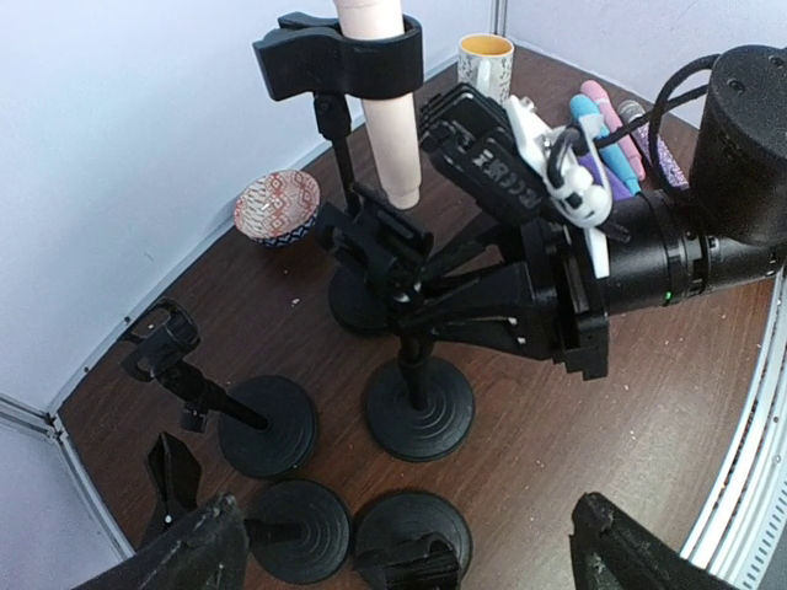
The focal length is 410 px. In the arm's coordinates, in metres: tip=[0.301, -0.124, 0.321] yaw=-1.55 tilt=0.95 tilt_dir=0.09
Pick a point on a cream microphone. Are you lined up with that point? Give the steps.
Cream microphone: pixel (364, 19)
Going straight down, the gripper lands at: (438, 524)
Offset right in the picture ≈ -0.021 m
Offset up in the picture ≈ 0.217 m
Picture right, in the arm's axes = (cos(yaw), sin(yaw)) = (cos(-1.55), sin(-1.55)) = (0.021, -1.000)
Picture up, in the arm's axes = (-sin(yaw), cos(yaw)) = (1.000, 0.021)
Move = offset right × picture right + offset up × picture up = -0.021 × (0.021, -1.000) + 0.217 × (1.000, 0.021) = (0.217, 0.026) m
Target = tip + move = (0.301, -0.124) + (0.217, 0.026) = (0.518, -0.098) m
Distance to move = √(0.217² + 0.026²) = 0.219 m
Lined up (within 0.02 m)? 0.219 ≥ 0.02, so no
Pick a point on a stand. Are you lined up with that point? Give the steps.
Stand: pixel (268, 414)
Going straight down, the gripper lands at: (438, 524)
Offset right in the picture ≈ -0.174 m
Offset up in the picture ≈ 0.105 m
Picture right, in the arm's axes = (cos(yaw), sin(yaw)) = (cos(-1.55), sin(-1.55)) = (0.021, -1.000)
Picture up, in the arm's axes = (-sin(yaw), cos(yaw)) = (1.000, 0.021)
Move = offset right × picture right + offset up × picture up = -0.174 × (0.021, -1.000) + 0.105 × (1.000, 0.021) = (0.101, 0.176) m
Target = tip + move = (0.301, -0.124) + (0.101, 0.176) = (0.402, 0.052) m
Distance to move = √(0.101² + 0.176²) = 0.203 m
Lined up (within 0.02 m)? 0.203 ≥ 0.02, so no
